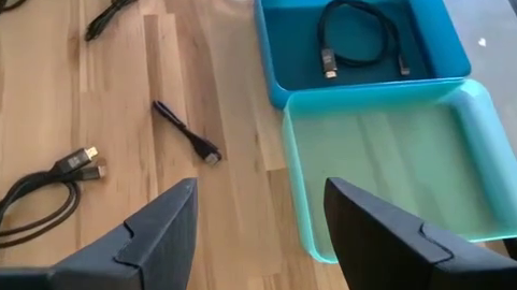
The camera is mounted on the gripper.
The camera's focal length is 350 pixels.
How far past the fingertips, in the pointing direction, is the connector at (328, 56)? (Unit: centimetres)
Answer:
38.6 centimetres.
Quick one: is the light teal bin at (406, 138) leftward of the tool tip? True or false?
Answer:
False.
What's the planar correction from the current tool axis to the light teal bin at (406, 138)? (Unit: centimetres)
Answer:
Right by 22.1 centimetres, down by 11.5 centimetres.
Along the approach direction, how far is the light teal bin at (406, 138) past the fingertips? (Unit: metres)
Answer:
0.336 metres.
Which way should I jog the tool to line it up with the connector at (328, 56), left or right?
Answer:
Right.
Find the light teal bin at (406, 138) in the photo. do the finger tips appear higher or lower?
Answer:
Lower.
